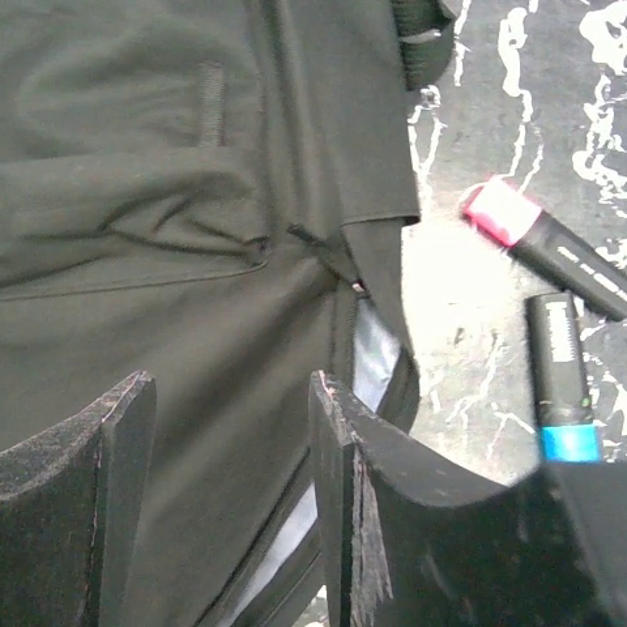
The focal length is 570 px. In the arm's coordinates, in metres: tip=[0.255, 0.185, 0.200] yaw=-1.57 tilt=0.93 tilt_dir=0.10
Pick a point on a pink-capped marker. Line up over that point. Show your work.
Pink-capped marker: at (550, 247)
Spot straight below the gripper: (273, 370)
Gap right in the image ≈ 0.148 m
Gap up in the image ≈ 0.065 m
Image right, in the arm's axes = (cos(yaw), sin(yaw)) = (cos(-1.57), sin(-1.57)) = (0.001, -1.000)
Image up, in the arm's axes = (-sin(yaw), cos(yaw)) = (1.000, 0.001)
Move = gap right * image right + gap up * image up = 0.148 * (0.001, -1.000) + 0.065 * (1.000, 0.001) = (0.065, -0.148) m
New position = tip + move = (0.255, 0.185) + (0.065, -0.148) = (0.320, 0.037) m
Length of the move = sqrt(0.065^2 + (-0.148)^2) = 0.162 m
Lined up to begin with (within 0.02 m)? 0.162 >= 0.02, so no
